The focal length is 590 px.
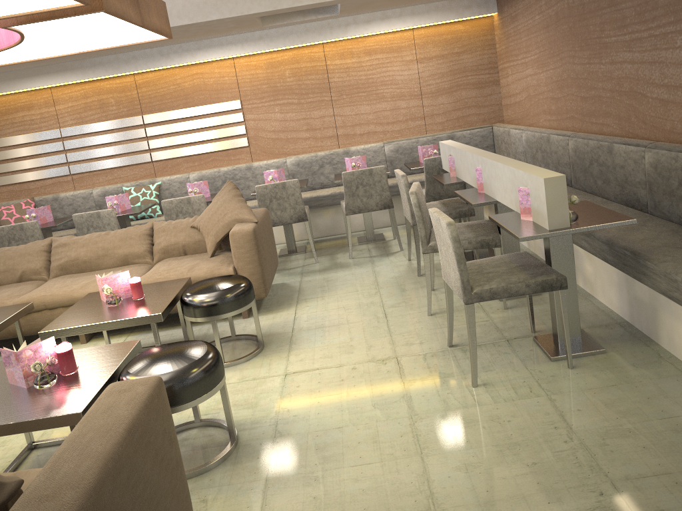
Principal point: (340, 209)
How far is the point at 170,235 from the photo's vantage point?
4381mm

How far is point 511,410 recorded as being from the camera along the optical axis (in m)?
2.41

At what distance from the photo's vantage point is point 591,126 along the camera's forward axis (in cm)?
426

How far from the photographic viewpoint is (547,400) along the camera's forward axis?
2439 mm

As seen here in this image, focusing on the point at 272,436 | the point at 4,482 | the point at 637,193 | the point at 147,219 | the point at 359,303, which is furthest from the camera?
the point at 147,219

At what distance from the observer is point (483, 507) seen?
6.21 ft

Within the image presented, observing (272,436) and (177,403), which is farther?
(272,436)

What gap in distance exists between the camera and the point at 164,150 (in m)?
6.40

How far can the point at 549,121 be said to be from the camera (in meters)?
5.08

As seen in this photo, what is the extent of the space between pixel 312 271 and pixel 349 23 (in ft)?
8.83

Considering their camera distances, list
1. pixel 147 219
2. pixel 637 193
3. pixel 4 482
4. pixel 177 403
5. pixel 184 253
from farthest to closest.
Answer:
pixel 147 219 → pixel 184 253 → pixel 637 193 → pixel 177 403 → pixel 4 482

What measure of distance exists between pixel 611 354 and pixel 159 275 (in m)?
2.79

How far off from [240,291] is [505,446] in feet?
5.47

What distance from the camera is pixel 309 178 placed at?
632cm

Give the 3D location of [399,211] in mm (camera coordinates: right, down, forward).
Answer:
(605, 21, 6111)

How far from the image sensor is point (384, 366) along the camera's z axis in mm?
2981

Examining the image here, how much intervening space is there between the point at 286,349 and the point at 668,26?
273cm

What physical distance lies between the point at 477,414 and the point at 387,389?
0.47 metres

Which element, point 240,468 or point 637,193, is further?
point 637,193

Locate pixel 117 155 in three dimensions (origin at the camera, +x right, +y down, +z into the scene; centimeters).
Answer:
(-244, -59, 642)

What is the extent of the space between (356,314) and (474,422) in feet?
4.86

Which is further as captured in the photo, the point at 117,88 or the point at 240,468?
the point at 117,88

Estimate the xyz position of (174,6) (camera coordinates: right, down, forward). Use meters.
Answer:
(-1.40, -1.69, 4.93)
